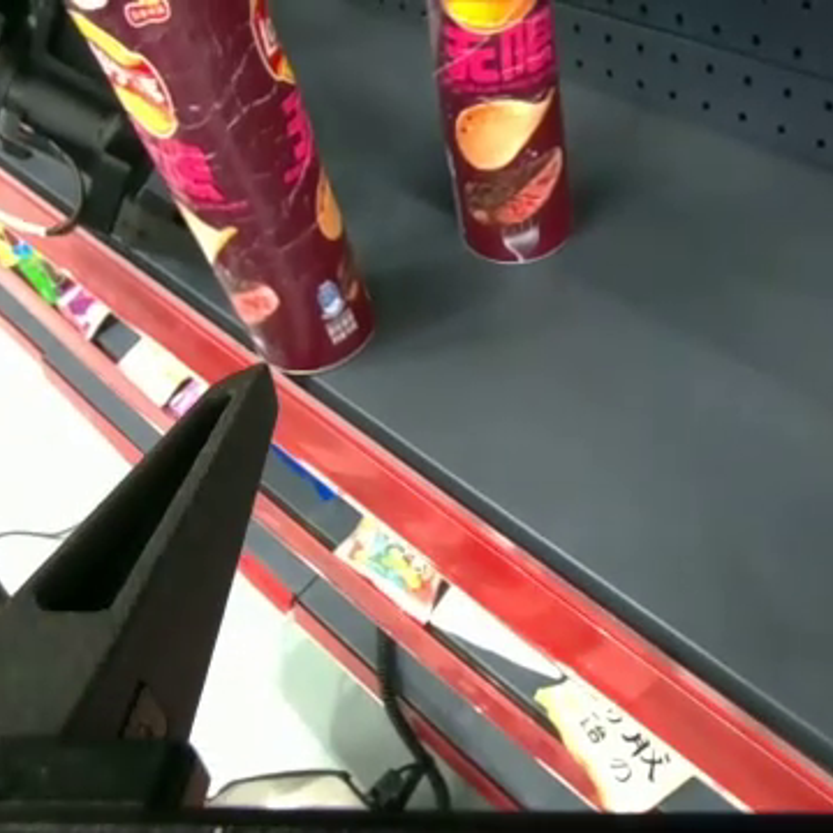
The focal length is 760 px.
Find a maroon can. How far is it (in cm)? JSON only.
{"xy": [193, 59], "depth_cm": 24.2}
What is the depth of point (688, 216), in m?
0.423
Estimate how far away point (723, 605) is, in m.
0.287
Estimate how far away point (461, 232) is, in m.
0.432
